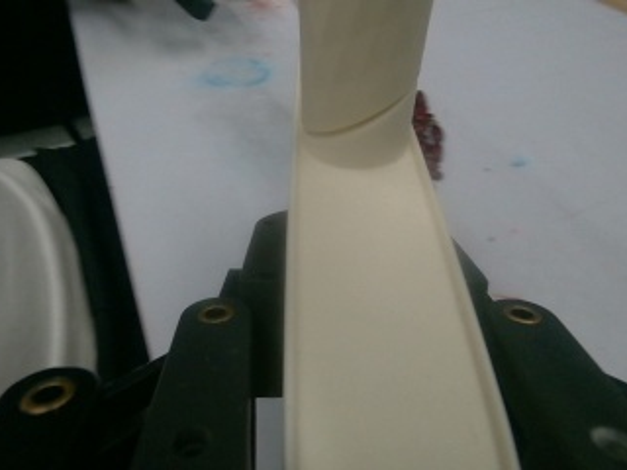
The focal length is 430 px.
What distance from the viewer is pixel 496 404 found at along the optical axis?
2.41 inches

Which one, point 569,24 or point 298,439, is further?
point 569,24

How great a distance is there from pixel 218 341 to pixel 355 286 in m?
0.027

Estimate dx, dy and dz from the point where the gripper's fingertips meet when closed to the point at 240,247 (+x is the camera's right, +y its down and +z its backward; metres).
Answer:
(-0.044, -0.002, -0.098)

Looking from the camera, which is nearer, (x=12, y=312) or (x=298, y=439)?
(x=298, y=439)

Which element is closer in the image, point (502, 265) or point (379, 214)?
point (379, 214)

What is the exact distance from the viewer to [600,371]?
61 millimetres

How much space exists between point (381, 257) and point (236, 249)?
0.445 ft

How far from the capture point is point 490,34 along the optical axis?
0.381 metres

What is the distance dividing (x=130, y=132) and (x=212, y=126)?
0.171 ft

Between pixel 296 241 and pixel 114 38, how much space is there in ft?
1.169

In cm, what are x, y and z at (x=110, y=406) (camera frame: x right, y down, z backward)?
(-3.2, 2.7, -6.6)

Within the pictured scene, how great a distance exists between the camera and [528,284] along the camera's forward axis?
0.200m

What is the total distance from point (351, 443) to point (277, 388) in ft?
0.057

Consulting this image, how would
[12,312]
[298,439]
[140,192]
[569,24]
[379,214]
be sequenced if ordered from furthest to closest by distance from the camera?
1. [569,24]
2. [140,192]
3. [12,312]
4. [379,214]
5. [298,439]

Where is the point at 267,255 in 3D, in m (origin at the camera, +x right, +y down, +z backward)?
(-0.010, 0.004, -0.093)

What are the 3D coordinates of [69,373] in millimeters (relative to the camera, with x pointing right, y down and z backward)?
(-38, 21, -65)

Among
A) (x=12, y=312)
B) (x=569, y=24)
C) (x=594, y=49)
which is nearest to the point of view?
(x=12, y=312)

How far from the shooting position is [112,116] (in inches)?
11.07

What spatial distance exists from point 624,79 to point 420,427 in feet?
1.264

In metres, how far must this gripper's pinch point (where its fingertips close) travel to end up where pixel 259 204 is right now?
0.126

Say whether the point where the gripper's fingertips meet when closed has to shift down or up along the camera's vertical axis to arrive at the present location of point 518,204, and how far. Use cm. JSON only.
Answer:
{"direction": "up", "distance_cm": 2.5}

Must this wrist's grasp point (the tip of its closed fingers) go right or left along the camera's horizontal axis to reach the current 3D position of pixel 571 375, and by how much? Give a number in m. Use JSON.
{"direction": "right", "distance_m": 0.029}

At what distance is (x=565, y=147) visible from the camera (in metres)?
0.272

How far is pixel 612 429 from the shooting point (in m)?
0.051

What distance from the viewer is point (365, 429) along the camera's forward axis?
0.062 m

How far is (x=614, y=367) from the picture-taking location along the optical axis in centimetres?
17.5
